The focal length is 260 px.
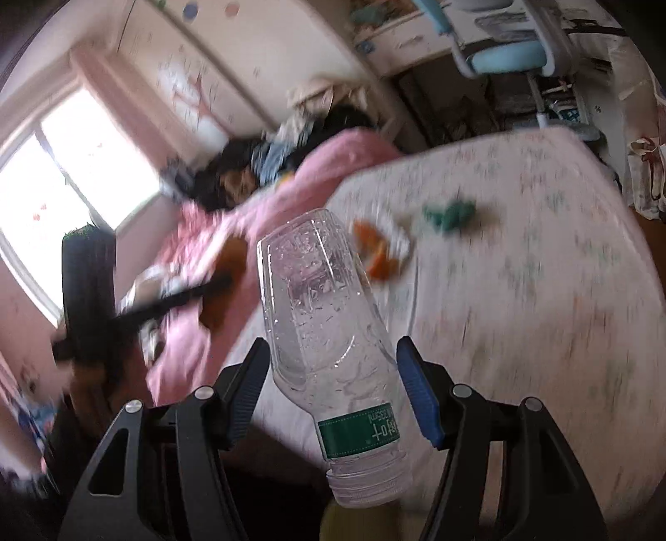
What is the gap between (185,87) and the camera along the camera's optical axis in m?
1.067

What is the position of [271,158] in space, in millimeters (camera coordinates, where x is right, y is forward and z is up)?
(-261, 979, 513)

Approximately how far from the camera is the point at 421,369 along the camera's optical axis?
0.088 m

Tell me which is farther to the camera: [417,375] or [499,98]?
[499,98]

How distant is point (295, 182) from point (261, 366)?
602mm

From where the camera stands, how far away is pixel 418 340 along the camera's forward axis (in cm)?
20.0

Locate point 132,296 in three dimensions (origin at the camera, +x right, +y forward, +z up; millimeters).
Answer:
(-743, 737, -62)

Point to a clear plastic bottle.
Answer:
[324, 333]

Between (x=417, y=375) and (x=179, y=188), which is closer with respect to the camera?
(x=417, y=375)

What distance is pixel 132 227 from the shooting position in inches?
43.66

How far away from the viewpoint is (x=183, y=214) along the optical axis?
1289 millimetres

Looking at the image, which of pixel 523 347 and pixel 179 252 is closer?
pixel 523 347

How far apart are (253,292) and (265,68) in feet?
3.914

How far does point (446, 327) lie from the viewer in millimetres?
192

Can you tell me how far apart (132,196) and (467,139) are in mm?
1906

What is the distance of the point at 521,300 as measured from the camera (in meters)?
0.160

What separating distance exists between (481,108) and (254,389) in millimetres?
1521

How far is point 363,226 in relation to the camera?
1.073 feet
